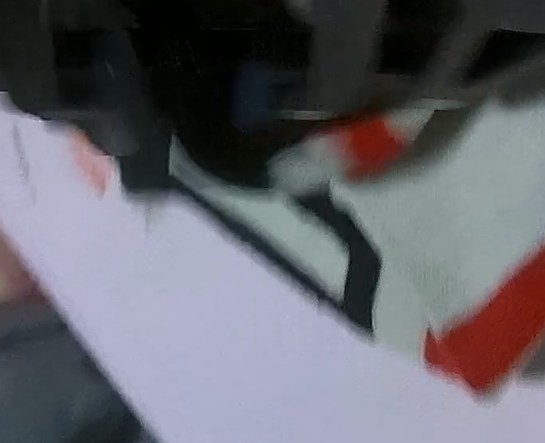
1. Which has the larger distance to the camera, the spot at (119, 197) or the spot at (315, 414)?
the spot at (119, 197)
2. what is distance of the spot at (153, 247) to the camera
approx. 27.7 cm
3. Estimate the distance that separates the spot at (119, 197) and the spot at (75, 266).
approx. 12.3 cm
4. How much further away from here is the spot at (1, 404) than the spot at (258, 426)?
approx. 114.3 cm
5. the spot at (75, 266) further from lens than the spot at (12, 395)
no
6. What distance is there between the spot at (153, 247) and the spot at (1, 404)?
approx. 137.8 cm
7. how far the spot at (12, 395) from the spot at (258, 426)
approx. 139.3 cm
